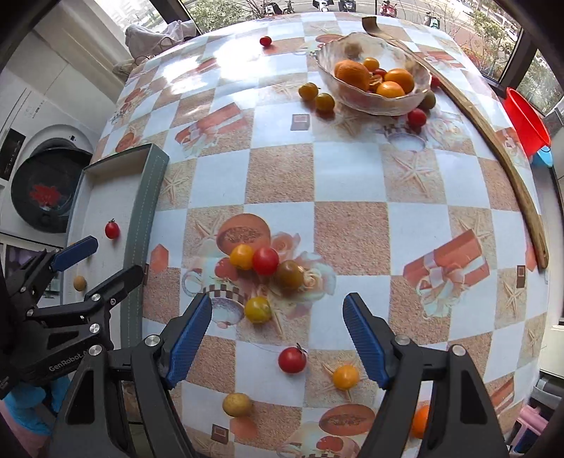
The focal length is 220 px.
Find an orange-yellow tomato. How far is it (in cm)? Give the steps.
Position in the image: (241, 255)
Opposite edges: (240, 268), (242, 244)
Size in the image = sqrt((242 - 240)^2 + (268 - 244)^2) = 24 px
Actual size ≈ 2.1 cm
Depth = focal length * actual size / size in the image = 220 * 2.1 / 24 = 19.2 cm
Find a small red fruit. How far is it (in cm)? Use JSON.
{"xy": [112, 229], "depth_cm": 22.3}
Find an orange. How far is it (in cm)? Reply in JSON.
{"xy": [402, 76], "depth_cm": 15.5}
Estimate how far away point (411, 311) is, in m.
0.15
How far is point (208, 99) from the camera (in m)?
0.25
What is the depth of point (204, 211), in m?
0.21
